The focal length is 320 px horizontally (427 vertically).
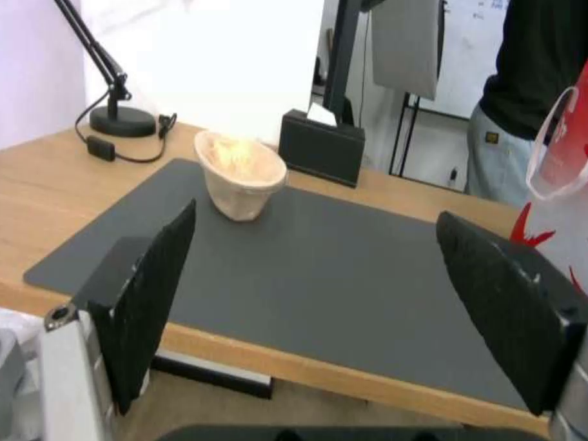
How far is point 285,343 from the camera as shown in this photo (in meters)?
0.32

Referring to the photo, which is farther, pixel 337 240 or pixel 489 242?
pixel 337 240

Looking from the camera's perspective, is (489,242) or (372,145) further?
(372,145)

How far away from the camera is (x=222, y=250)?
0.45 m

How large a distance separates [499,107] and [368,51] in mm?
1592

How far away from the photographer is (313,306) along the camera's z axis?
0.38m

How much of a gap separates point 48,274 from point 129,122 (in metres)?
0.44

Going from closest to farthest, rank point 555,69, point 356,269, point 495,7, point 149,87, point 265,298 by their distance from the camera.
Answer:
point 265,298
point 356,269
point 149,87
point 555,69
point 495,7

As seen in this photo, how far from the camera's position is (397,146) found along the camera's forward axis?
283.8 centimetres

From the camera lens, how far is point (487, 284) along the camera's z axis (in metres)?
0.10

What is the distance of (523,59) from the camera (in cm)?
119.0

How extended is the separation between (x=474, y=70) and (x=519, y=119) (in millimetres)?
1622

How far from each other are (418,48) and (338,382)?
5.587ft

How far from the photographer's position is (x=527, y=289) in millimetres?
86

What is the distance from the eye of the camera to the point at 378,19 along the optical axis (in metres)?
1.77

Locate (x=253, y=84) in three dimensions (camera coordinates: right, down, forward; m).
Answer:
(-0.108, -0.273, 0.839)

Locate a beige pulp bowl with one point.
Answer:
(240, 175)

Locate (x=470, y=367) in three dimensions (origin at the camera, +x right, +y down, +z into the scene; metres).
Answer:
(0.192, 0.120, 0.339)
